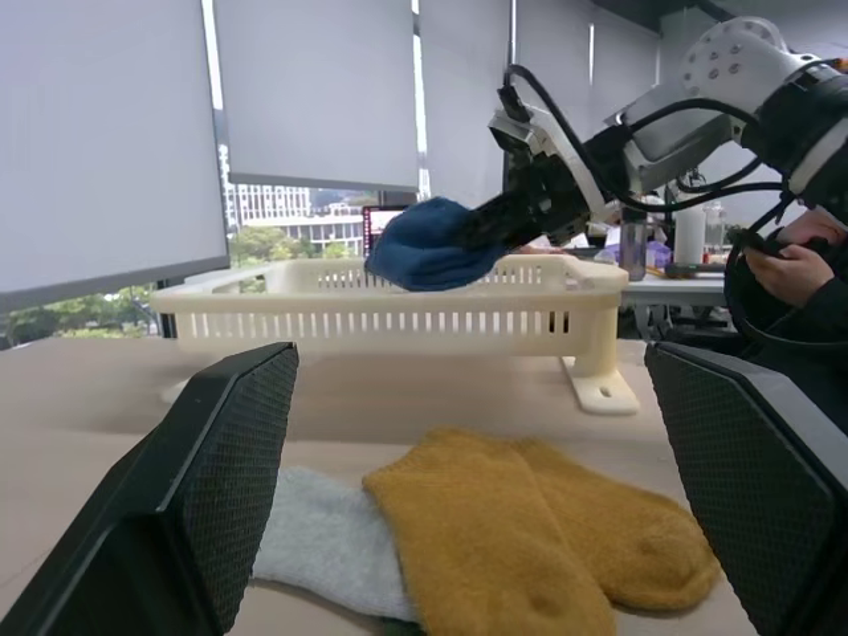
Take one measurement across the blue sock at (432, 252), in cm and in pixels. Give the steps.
True size ~ 7.3 cm
Opposite edges: (396, 285), (476, 213)
Size in the image = sqrt((476 - 396)**2 + (285 - 213)**2) = 108 px
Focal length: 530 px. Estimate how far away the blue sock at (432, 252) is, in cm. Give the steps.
Distance = focal length * true size / size in the image = 530 * 7.3 / 108 = 35.8 cm
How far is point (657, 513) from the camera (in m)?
0.241
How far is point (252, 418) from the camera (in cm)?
7.9
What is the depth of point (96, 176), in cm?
87.7
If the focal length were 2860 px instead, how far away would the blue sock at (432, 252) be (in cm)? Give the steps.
Distance = focal length * true size / size in the image = 2860 * 7.3 / 108 = 193.3 cm
